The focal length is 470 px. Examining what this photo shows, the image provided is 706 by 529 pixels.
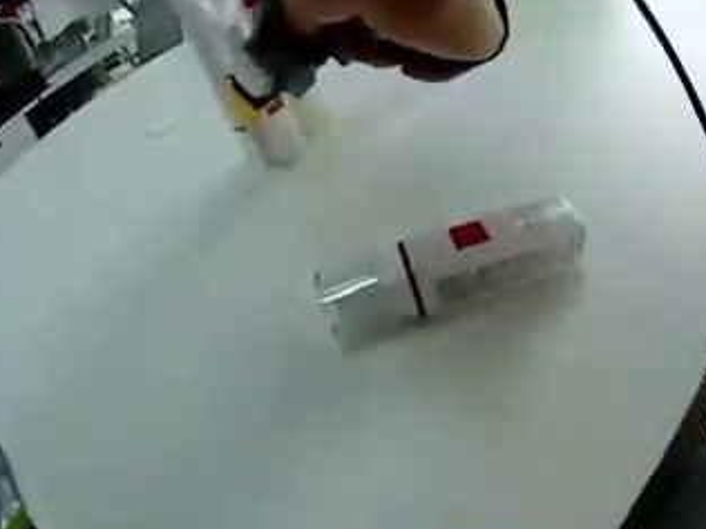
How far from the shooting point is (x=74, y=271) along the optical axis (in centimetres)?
36.1

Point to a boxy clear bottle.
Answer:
(452,268)

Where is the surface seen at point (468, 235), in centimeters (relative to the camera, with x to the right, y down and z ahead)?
(5.0, -1.3, 20.5)

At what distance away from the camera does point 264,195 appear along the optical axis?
0.337 metres

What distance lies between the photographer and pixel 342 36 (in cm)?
21.9

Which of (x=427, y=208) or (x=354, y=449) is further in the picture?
(x=427, y=208)

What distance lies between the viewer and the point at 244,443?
194 millimetres

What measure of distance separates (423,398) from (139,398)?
155 mm

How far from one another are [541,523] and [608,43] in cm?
48.6

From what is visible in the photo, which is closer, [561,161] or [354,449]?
[354,449]

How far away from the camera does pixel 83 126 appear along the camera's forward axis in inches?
30.46

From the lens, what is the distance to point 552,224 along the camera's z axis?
0.204m

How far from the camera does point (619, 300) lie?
19.1 cm

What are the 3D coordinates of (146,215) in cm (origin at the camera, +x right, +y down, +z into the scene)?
(-17.9, -4.7, 38.0)

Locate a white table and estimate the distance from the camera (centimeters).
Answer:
(191, 420), 21.2 centimeters

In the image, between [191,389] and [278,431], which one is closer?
[278,431]

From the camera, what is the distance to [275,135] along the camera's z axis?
1.114ft

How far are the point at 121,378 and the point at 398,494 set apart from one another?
17.9 centimetres

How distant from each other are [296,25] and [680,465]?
25.0 centimetres
